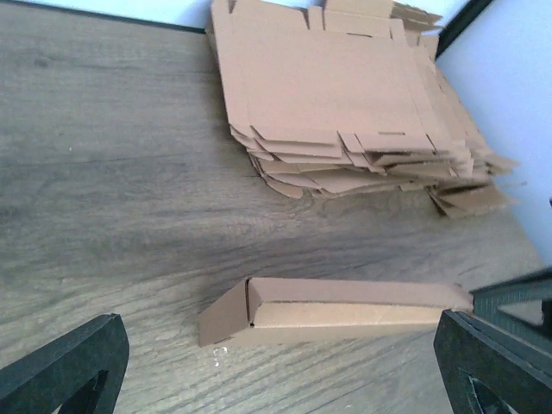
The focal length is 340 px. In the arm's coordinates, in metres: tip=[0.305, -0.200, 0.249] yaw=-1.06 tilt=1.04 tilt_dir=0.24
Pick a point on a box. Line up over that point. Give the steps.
Box: pixel (265, 310)
Where the gripper would land: (163, 387)
Gap right in the picture ~ 0.032 m
Gap up in the picture ~ 0.033 m
Picture right, in the arm's axes = (cos(yaw), sin(yaw)) = (cos(-1.06), sin(-1.06)) = (0.489, -0.872)
Picture up, in the arm's axes = (-sin(yaw), cos(yaw)) = (0.872, 0.489)
Move = gap right * picture right + gap up * picture up = 0.032 * (0.489, -0.872) + 0.033 * (0.872, 0.489) = (0.044, -0.012) m
Target = tip + move = (0.305, -0.200) + (0.044, -0.012) = (0.349, -0.212) m
Length of the move = sqrt(0.044**2 + (-0.012)**2) = 0.046 m
Lined up already (within 0.02 m)? 0.046 >= 0.02, so no
